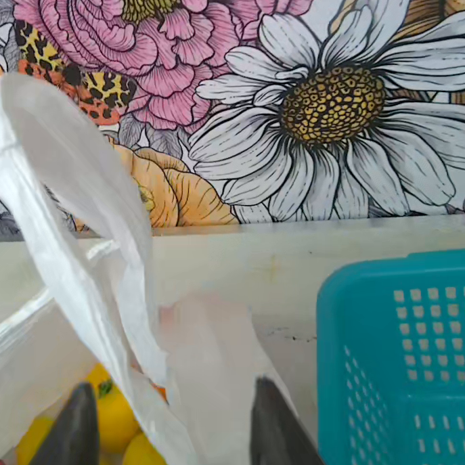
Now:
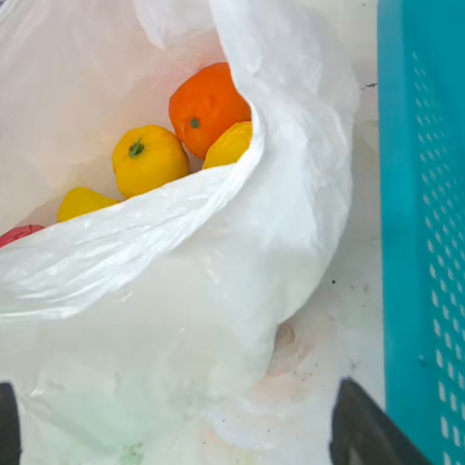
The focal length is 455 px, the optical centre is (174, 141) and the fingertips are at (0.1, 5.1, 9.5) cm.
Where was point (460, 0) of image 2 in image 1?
[381, 300]
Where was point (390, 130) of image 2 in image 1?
[326, 409]
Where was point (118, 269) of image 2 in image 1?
out of view
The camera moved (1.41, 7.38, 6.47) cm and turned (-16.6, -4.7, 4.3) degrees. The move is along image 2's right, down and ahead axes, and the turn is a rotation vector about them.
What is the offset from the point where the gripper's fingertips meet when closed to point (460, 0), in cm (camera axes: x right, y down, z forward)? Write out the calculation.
Match in image 1: (381, 300)
Lens distortion: small, but non-square pixels can throw off triangulation
Depth: about 25.7 cm
Right of the camera: about 16.2 cm
Down from the camera: about -7.5 cm
From the fingertips = (right, down, depth) - fingertips = (16.2, -7.5, 25.7) - (0.1, 5.1, 9.5) = (16.1, -12.6, 16.2) cm
Between the fingers? no
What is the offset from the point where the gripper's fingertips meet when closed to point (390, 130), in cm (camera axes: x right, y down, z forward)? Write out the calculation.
Match in image 1: (326, 409)
Lens distortion: small, but non-square pixels can throw off triangulation
Depth: about 21.5 cm
Right of the camera = (x - centre x) * depth / focal length = (390 - 174) * 21.5 / 455 = 10.2 cm
Down from the camera = (y - centre y) * depth / focal length = (130 - 141) * 21.5 / 455 = -0.5 cm
From the fingertips = (right, down, depth) - fingertips = (10.2, -0.5, 21.5) - (0.1, 5.1, 9.5) = (10.1, -5.6, 12.0) cm
Between the fingers? no
